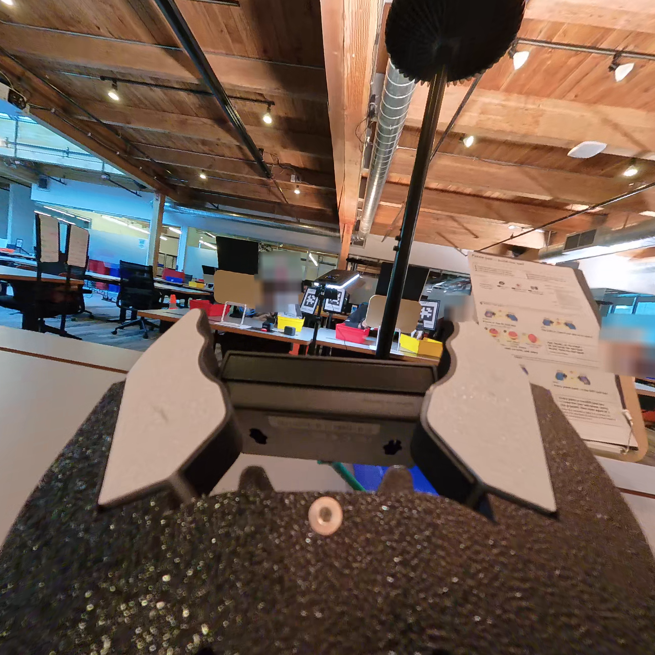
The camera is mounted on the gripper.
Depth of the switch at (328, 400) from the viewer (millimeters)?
Roughly 102mm.
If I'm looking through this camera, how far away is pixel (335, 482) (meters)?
Roughly 0.418m.
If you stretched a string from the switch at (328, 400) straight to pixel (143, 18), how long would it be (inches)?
Roughly 178.4in.
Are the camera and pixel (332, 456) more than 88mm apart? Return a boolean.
True
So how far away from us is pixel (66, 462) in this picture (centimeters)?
Roughly 6.1cm.
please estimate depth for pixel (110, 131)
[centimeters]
Roughly 496.5cm.
